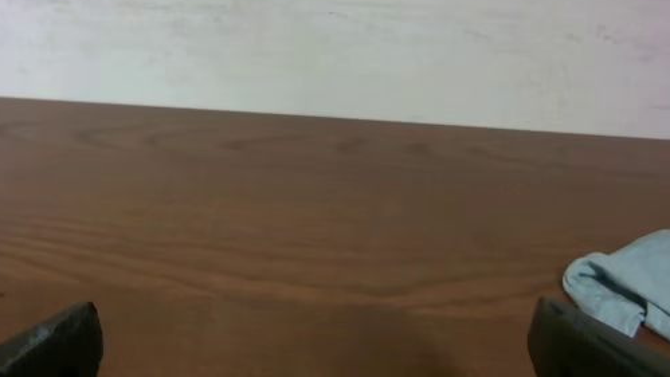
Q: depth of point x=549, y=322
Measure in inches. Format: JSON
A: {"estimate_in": 3.6}
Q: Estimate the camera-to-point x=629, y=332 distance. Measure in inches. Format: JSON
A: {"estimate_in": 12.5}
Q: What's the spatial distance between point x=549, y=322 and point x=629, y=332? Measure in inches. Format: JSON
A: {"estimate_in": 11.4}
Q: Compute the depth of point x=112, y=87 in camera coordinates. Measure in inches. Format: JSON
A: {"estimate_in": 23.6}
